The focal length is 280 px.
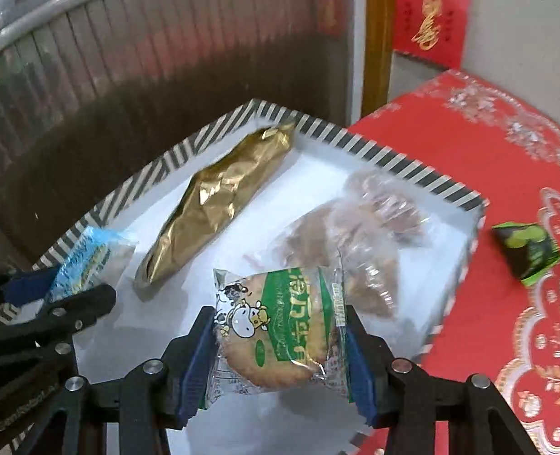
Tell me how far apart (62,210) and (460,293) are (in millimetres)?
435

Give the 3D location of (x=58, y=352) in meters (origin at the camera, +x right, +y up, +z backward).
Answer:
(-0.081, -0.045, -0.071)

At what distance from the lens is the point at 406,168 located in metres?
0.184

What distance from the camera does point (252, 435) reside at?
0.372 feet

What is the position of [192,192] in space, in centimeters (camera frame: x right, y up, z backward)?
(-6.0, 2.5, -18.5)

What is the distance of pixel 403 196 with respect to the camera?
166mm

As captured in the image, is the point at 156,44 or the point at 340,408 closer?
the point at 340,408

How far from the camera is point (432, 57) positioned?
46.0 cm

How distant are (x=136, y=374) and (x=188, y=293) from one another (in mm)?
104

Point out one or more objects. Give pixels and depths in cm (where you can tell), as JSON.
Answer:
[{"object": "green packet", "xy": [526, 250]}, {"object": "red tablecloth", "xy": [516, 133]}, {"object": "clear biscuit packet", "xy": [280, 333]}, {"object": "gold foil packet", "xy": [218, 195], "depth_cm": 19.4}]

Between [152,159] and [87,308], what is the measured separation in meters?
0.300

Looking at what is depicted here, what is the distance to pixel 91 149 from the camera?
286mm

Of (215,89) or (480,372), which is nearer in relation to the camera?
(480,372)

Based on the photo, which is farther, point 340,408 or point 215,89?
point 215,89

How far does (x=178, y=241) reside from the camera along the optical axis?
0.537 feet

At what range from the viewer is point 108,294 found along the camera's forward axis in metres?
0.135

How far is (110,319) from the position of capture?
0.158 meters

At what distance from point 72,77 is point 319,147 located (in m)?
0.286
